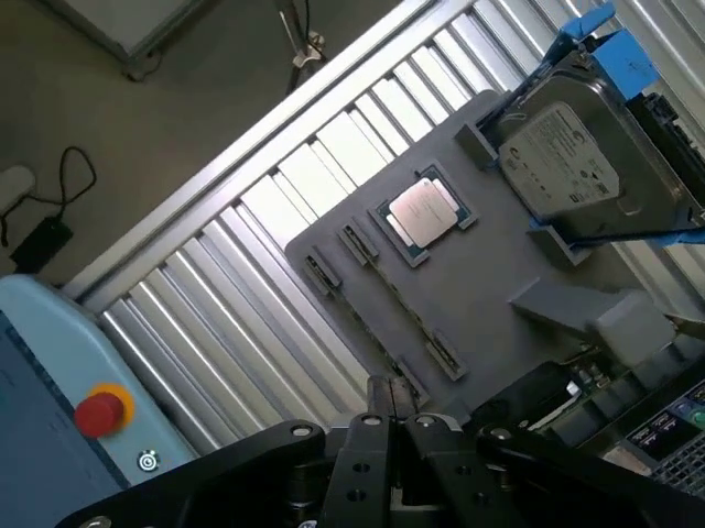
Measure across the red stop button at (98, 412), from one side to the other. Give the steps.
True size ≈ 2.8 cm
Opposite edges: (92, 396), (107, 434)
Size in the image = √((107 − 92)² + (434 − 396)²) = 41 px
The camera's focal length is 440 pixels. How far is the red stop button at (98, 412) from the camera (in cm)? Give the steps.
Depth = focal length × true size ÷ size in the image = 440 × 2.8 ÷ 41 = 30.0 cm
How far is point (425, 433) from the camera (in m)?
0.106
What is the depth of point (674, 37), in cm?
33.7
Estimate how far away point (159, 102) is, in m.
1.197
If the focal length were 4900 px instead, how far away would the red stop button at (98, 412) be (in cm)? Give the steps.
Depth = focal length × true size ÷ size in the image = 4900 × 2.8 ÷ 41 = 334.6 cm
